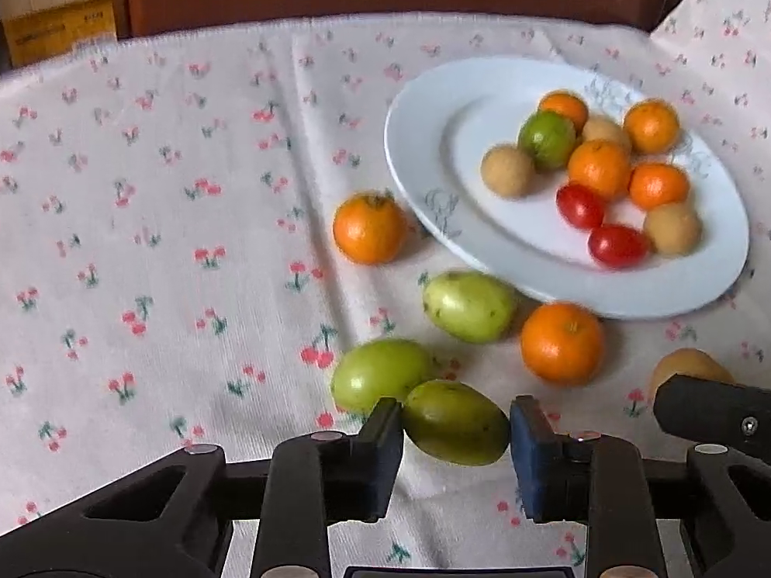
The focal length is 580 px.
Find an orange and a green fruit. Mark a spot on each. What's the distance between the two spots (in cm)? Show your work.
Orange: pixel (561, 336), depth ~ 21.1 cm
Green fruit: pixel (470, 304), depth ~ 21.8 cm
Difference across the image ~ 3.5 cm
Depth difference = 21.8 - 21.1 = 0.7 cm
Straight-line distance = sqrt(difference across the image**2 + depth difference**2) = sqrt(3.5**2 + 0.7**2) = 3.6 cm
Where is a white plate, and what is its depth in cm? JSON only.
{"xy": [461, 108], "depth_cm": 32.2}
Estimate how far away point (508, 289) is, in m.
0.225
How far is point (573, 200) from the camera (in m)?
0.270
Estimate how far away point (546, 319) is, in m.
0.215
